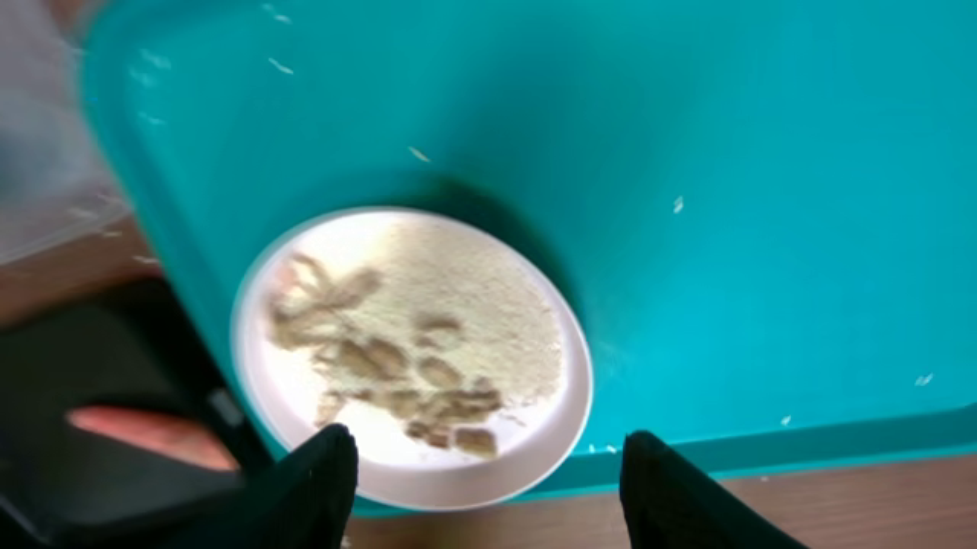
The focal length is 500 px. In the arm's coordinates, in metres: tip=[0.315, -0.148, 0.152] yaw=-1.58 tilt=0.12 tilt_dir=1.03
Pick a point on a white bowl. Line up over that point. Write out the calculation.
White bowl: pixel (415, 478)
Where the gripper would land: (522, 221)
Error right in the picture ≈ -0.059 m
Error up in the picture ≈ -0.162 m
Picture right, in the arm's axes = (cos(yaw), sin(yaw)) = (cos(-1.58), sin(-1.58)) = (-0.009, -1.000)
Picture up, in the arm's axes = (-sin(yaw), cos(yaw)) = (1.000, -0.009)
Move = error right * picture right + error up * picture up = -0.059 * (-0.009, -1.000) + (-0.162) * (1.000, -0.009) = (-0.161, 0.060) m
Target = tip + move = (0.315, -0.148) + (-0.161, 0.060) = (0.154, -0.088) m
Distance to move = sqrt((-0.161)^2 + 0.060^2) = 0.172 m
Lined up to begin with (within 0.02 m)? 0.172 >= 0.02, so no
